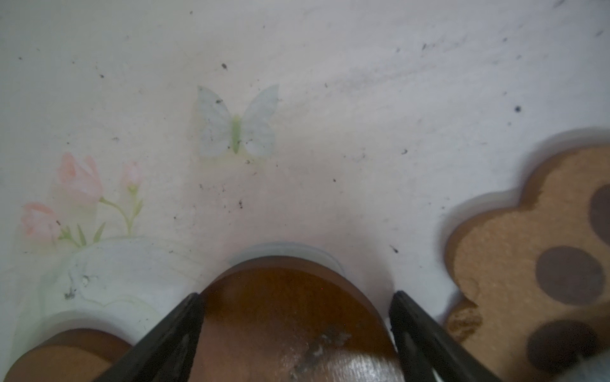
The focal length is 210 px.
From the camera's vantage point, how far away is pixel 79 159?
116mm

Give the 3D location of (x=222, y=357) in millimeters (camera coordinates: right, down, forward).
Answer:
(-32, 70, 93)

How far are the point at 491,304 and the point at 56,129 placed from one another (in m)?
0.223

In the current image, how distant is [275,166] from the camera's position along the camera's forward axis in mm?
101

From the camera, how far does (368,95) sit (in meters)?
0.093

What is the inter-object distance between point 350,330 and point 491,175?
0.082 m

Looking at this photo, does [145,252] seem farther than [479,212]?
Yes

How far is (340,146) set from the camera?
9.6cm

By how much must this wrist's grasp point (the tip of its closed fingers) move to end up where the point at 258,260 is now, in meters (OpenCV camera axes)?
(-0.018, -0.018, 0.006)

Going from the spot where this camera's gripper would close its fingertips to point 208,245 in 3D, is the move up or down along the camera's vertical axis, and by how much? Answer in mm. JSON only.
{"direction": "up", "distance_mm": 22}

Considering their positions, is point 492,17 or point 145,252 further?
point 145,252

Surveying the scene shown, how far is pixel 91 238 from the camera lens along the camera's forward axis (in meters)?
0.118

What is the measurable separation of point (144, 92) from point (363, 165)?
0.113 m

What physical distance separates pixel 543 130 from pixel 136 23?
18.7 centimetres

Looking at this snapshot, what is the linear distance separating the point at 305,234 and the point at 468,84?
0.296ft

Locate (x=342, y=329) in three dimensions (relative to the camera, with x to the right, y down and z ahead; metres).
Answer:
(0.018, 0.054, 0.085)

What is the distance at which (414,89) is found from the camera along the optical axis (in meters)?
0.090

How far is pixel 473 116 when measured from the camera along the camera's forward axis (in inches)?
3.45

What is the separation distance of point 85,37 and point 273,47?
10.1cm

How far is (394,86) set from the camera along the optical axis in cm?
9.1

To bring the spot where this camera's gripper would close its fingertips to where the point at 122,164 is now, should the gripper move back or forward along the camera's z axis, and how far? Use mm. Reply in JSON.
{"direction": "forward", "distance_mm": 18}

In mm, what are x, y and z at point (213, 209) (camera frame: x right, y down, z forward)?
(-42, 12, 107)

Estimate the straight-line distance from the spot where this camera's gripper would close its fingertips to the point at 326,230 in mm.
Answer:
34

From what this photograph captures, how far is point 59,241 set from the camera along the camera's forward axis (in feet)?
0.398
